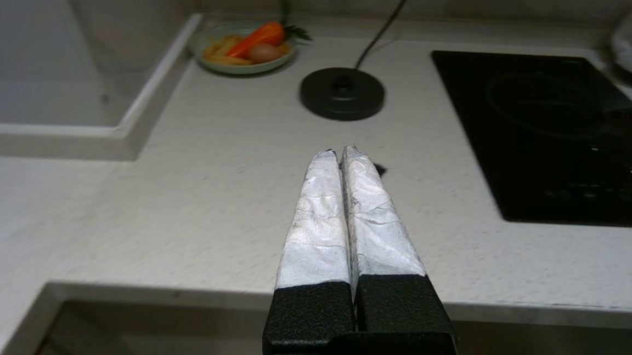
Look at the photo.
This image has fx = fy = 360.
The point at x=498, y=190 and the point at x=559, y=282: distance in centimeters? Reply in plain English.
The straight-line distance between the point at x=498, y=190 and the point at x=559, y=282 is 12.1 centimeters.
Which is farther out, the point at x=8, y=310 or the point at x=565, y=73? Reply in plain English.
Of the point at x=8, y=310 and the point at x=565, y=73, the camera is farther from the point at x=565, y=73.
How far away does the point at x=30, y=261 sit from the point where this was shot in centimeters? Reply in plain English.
The range from the camera to the point at x=30, y=261 is 34.5 centimeters.
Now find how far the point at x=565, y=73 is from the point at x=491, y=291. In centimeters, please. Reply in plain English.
The straight-line distance between the point at x=491, y=291 and the point at x=565, y=73 is 51.6 centimeters.
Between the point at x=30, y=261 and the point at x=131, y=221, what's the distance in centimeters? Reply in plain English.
The distance from the point at x=30, y=261 to the point at x=131, y=221 is 9.7 centimeters.
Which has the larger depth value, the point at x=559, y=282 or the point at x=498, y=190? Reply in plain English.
Comparing the point at x=559, y=282 with the point at x=498, y=190, the object at greater depth is the point at x=498, y=190.
